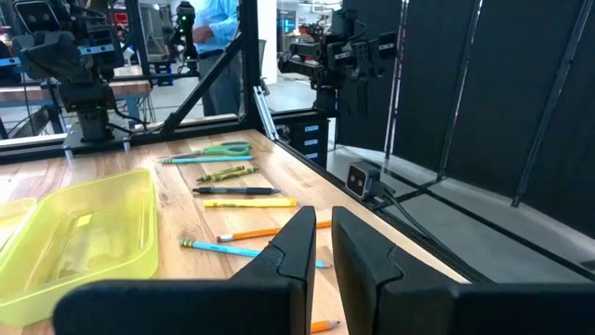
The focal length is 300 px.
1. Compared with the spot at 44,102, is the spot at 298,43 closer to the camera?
Yes.
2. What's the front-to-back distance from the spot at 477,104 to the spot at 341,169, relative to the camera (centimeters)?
70cm.
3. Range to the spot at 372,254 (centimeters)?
7cm.
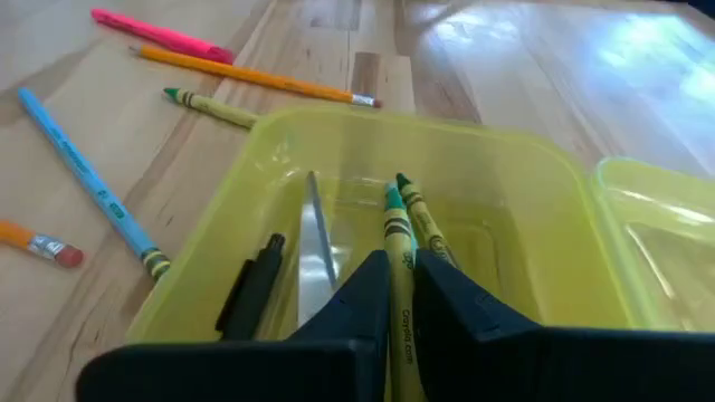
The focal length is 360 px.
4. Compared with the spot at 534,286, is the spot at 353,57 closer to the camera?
No.
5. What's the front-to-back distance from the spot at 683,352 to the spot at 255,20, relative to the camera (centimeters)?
29cm.
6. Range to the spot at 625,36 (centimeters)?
37cm.
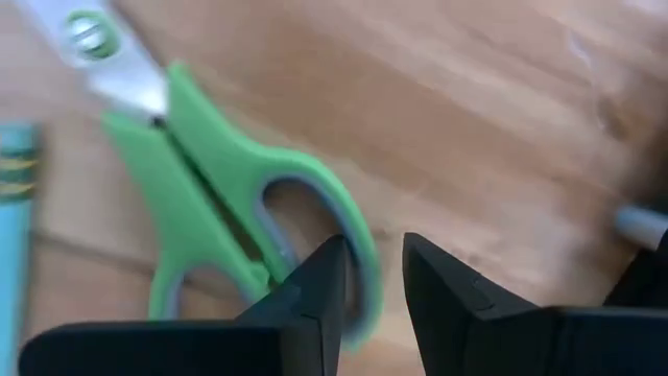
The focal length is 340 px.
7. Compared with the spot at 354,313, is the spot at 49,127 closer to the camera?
Yes.
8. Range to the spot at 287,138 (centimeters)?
11cm.
